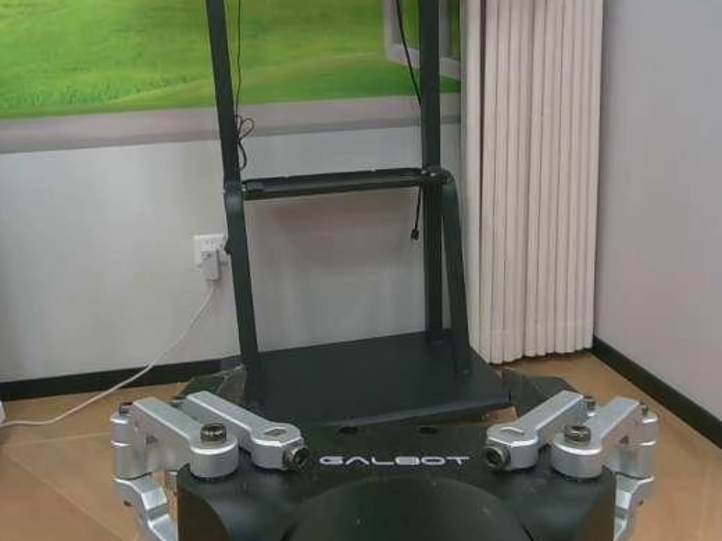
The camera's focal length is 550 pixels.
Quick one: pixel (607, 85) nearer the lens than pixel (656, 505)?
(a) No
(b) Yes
a
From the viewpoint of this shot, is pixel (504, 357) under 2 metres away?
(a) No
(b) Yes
b
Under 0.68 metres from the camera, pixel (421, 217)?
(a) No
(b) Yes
a
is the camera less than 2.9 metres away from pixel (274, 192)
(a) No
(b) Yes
b
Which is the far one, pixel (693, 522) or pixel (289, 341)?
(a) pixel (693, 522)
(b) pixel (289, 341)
b
